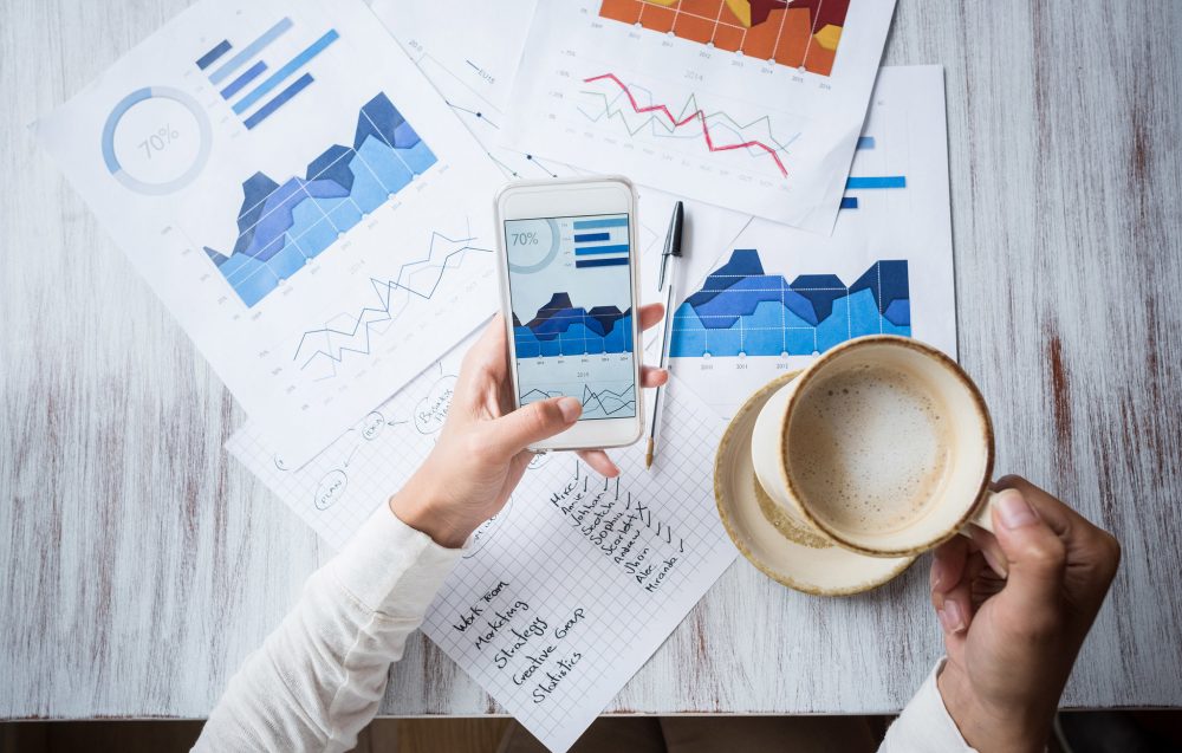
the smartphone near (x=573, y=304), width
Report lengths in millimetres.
68mm
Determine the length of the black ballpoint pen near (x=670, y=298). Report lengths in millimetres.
147mm
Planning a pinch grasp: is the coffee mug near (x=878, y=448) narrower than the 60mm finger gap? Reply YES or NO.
NO
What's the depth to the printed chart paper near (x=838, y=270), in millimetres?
481mm
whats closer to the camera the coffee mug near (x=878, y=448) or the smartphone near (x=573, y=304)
The coffee mug
